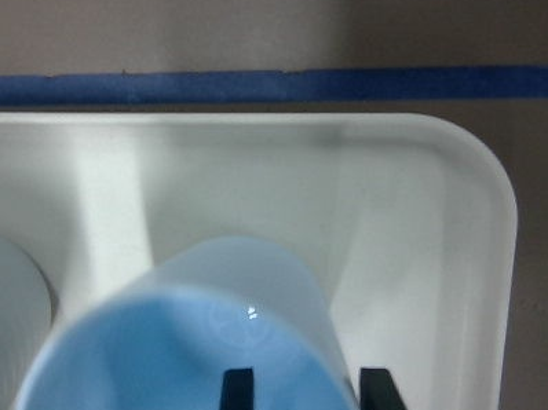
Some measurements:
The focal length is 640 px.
Can you tell how far the surface at (382, 398) is from the camera (cm)? Just the number. 14.3
Distance from camera to the surface at (152, 77): does it exceed 40 centimetres? No.
Give me the range from the camera to the surface at (146, 110). [cm] Just the number. 20.4
